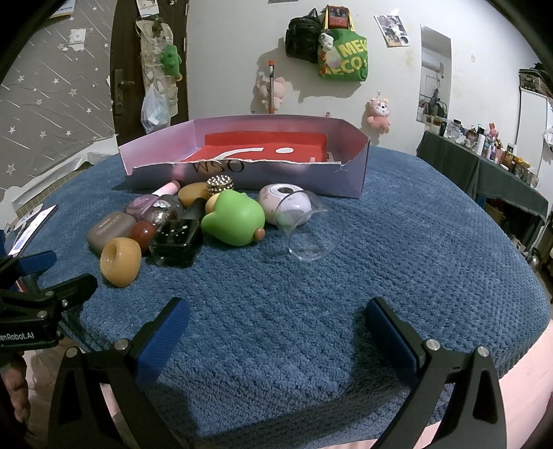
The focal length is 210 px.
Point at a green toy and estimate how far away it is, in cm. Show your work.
Location: (233, 218)
Endpoints: (223, 242), (247, 196)
Size in the image = √((247 − 223)² + (242 − 196)²) = 52 px
True size ≈ 3.8 cm
Depth = focal length × true size ÷ size in the image = 210 × 3.8 ÷ 52 = 15.3 cm
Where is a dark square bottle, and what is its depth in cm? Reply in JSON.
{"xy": [178, 238], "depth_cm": 13.5}
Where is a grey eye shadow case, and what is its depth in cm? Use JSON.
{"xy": [109, 230], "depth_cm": 14.7}
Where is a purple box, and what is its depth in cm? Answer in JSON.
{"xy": [359, 173], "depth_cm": 20.1}
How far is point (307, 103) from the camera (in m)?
1.262
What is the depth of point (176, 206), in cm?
17.1
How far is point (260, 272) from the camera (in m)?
0.137
